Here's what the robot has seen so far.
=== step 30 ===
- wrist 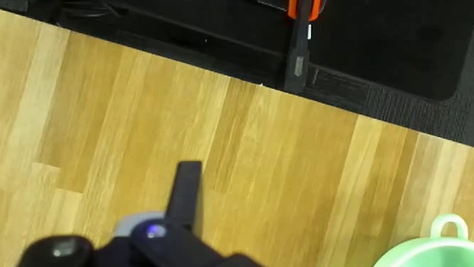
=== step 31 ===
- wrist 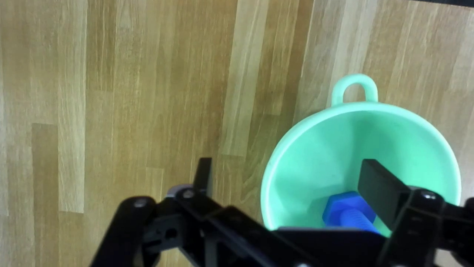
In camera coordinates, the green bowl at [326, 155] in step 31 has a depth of 27 centimeters.
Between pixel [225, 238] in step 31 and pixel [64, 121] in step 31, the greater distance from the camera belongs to pixel [64, 121] in step 31.
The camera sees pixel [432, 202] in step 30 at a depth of 54 centimeters.
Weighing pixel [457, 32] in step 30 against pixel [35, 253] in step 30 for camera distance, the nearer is pixel [35, 253] in step 30.
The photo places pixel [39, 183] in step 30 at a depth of 52 centimeters.
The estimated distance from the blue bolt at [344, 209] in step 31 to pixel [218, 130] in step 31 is 15 centimeters.
